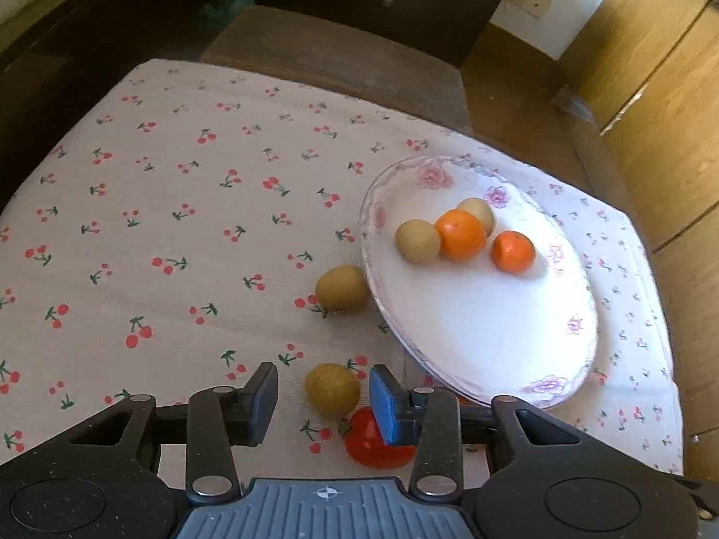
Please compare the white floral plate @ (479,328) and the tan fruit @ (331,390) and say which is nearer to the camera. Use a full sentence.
The nearer to the camera, of the white floral plate @ (479,328) and the tan fruit @ (331,390), is the tan fruit.

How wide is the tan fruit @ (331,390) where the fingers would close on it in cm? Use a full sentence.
The physical width of the tan fruit @ (331,390) comes out to 2.7 cm.

